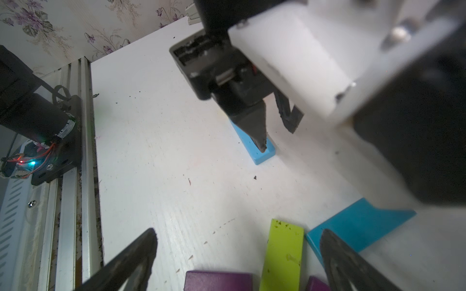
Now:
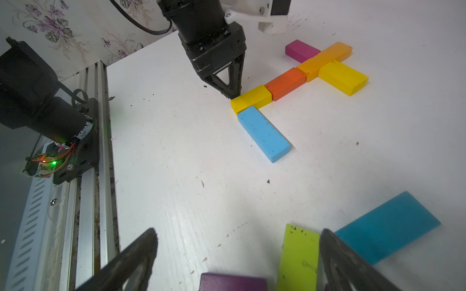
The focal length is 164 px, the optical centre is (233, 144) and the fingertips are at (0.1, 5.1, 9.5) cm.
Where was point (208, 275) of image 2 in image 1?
[193, 273]
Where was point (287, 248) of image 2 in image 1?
[271, 243]
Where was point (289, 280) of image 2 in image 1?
[273, 274]
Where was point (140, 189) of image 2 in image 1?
[125, 188]
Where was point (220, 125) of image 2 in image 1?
[208, 122]
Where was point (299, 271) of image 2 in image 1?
[284, 265]
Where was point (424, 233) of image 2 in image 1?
[401, 222]
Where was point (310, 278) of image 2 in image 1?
[294, 271]
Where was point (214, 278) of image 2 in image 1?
[200, 276]
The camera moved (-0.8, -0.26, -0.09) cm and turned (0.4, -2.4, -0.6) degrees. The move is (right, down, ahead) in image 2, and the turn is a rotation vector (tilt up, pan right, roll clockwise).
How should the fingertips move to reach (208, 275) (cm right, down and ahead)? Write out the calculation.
Same point in image 1: (193, 273)
Lens distortion: small
Corrected for the turn = (193, 273) rotated by (-0.4, 2.4, 0.6) degrees = (199, 273)
Shift in x = 199 - 208 = -9 px, too small to triangulate
Depth by eye ≈ 14.9 cm
Right of the camera ≈ -2.3 cm
Down from the camera ≈ 11.2 cm
From the fingertips = (right, down, depth) - fingertips = (-2.3, 11.2, 14.9) - (0.1, 5.1, 9.5) = (-2.4, 6.1, 5.4) cm
Between the fingers? no
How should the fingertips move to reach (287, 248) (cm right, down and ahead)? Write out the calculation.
Same point in image 1: (271, 243)
Lens distortion: small, but non-square pixels can throw off triangulation
Depth by eye ≈ 14.5 cm
Right of the camera ≈ 4.7 cm
Down from the camera ≈ 8.6 cm
From the fingertips = (right, down, depth) - fingertips = (4.7, 8.6, 14.5) - (0.1, 5.1, 9.5) = (4.6, 3.5, 5.0) cm
Between the fingers? no
